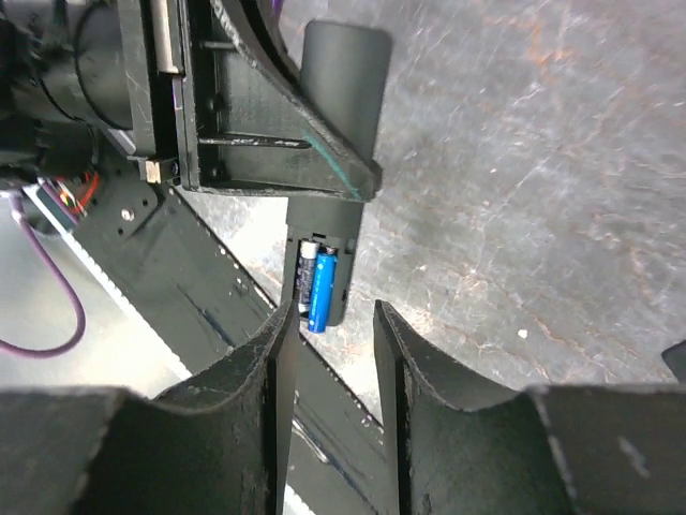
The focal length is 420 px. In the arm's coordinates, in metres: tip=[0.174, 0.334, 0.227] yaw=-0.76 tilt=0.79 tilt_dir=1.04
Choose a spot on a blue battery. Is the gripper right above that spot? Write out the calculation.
Blue battery: pixel (325, 270)
Where the gripper would land: (391, 250)
Error right in the image ≈ -0.020 m
Error up in the image ≈ 0.003 m
Image right, in the arm's axes = (cos(yaw), sin(yaw)) = (cos(-0.76), sin(-0.76)) = (0.725, -0.689)
Image up, in the arm's axes = (-sin(yaw), cos(yaw)) = (0.689, 0.725)
Move = error right * image right + error up * image up = -0.020 * (0.725, -0.689) + 0.003 * (0.689, 0.725) = (-0.012, 0.016) m
Target = tip + move = (0.174, 0.334) + (-0.012, 0.016) = (0.162, 0.350) m
Distance to move = sqrt((-0.012)^2 + 0.016^2) = 0.02000 m
Lined up (within 0.02 m)? 0.02000 >= 0.02, so no
